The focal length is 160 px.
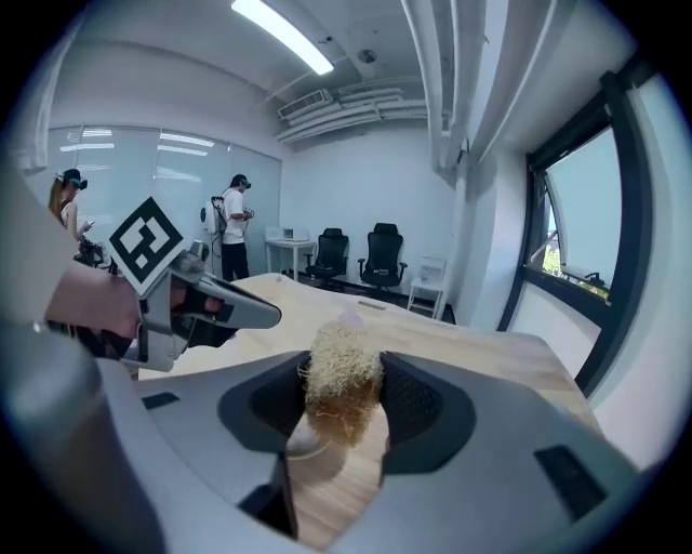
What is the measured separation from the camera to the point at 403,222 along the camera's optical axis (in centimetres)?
223.7

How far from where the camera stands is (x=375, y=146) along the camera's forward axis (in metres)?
2.169

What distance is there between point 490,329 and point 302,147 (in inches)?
157.48

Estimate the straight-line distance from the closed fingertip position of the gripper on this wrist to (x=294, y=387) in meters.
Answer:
0.041

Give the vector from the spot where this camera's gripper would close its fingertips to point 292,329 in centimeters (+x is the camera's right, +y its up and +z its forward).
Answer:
(-15.0, -11.1, 33.9)

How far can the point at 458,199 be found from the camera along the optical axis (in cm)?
151.6

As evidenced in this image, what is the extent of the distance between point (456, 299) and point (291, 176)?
3593 millimetres

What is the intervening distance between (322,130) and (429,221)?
2257mm

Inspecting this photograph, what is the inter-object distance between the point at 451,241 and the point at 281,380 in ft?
6.879

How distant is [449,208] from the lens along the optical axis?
6.335ft

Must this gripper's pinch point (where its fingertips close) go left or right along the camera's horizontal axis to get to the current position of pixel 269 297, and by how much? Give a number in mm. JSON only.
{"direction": "left", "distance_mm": 313}

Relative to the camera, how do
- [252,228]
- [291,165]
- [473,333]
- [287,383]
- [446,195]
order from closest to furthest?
[287,383], [473,333], [446,195], [252,228], [291,165]

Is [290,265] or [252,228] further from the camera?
[290,265]

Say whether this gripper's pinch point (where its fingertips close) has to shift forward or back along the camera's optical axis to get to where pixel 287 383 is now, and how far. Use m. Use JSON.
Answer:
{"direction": "back", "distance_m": 0.042}

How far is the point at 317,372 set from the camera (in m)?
0.076

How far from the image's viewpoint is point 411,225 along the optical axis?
7.219ft

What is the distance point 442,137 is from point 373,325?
6.189 feet

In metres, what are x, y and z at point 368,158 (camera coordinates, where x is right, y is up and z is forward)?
(0.347, 1.821, 2.265)

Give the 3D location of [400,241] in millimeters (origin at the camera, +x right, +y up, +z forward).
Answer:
(779, 447, 2247)

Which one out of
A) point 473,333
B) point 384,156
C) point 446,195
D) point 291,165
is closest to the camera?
point 473,333

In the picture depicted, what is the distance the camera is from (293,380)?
7.1 centimetres

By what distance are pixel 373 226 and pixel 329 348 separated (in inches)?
98.48

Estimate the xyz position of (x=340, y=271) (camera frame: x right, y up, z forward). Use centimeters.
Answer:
(-9.2, 2.8, 234.7)

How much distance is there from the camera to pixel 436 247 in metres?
2.098

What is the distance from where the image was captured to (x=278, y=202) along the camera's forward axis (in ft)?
9.771

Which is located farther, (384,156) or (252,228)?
(252,228)

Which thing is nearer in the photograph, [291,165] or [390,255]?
[390,255]
